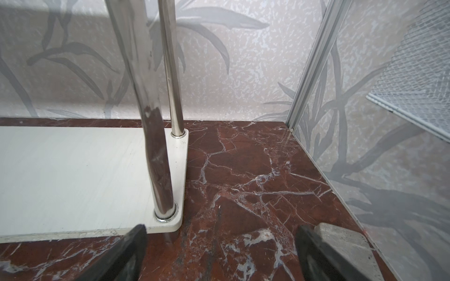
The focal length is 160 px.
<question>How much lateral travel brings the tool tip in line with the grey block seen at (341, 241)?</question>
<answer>174 mm to the right</answer>
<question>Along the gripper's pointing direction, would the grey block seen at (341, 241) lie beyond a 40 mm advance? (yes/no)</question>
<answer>Yes</answer>
